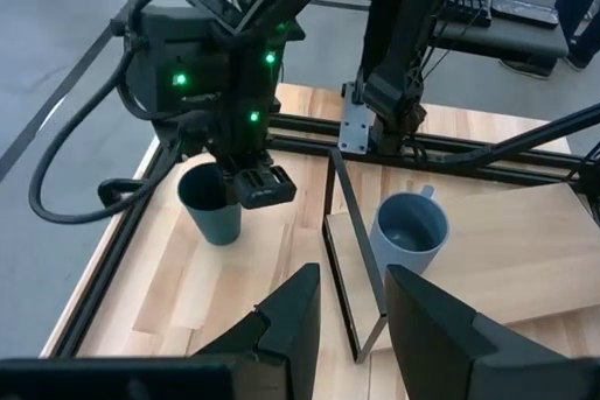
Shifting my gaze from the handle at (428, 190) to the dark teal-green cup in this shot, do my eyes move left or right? left
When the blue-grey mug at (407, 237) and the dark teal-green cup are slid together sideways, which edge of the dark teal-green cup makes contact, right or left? right
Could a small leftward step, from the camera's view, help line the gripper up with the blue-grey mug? no
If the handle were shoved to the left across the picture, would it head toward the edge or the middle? the middle
